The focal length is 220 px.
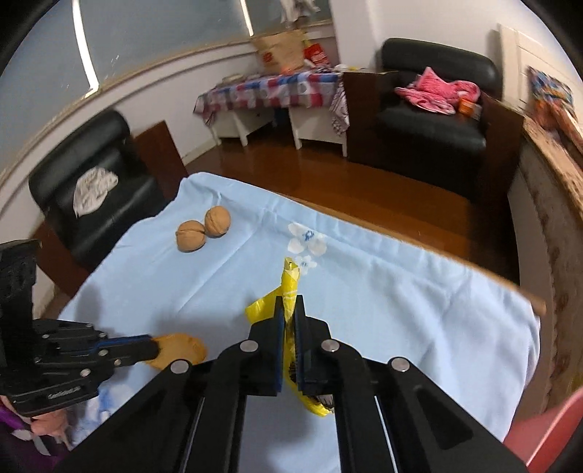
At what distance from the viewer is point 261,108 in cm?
163.1

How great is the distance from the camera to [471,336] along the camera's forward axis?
0.411ft

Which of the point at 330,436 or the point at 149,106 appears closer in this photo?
the point at 330,436

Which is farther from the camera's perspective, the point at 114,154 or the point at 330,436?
the point at 114,154

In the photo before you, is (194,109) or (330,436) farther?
(194,109)

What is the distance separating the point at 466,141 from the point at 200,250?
1.093 meters

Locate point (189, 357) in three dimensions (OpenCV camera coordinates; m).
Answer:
(-0.080, 0.087, 0.150)

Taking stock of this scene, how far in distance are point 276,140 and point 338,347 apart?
179.5 centimetres

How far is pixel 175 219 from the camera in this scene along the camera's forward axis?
0.291 meters

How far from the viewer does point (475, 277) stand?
14.8cm

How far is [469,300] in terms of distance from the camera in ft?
0.460

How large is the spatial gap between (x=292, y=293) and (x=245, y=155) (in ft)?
5.414

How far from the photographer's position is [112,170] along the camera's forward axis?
0.960 metres

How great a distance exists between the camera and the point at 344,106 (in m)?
0.961

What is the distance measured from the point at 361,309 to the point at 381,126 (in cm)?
105.3

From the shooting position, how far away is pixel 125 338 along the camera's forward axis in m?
0.137

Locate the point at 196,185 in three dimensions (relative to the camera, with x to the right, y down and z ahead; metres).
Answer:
(-0.147, -0.096, 0.321)
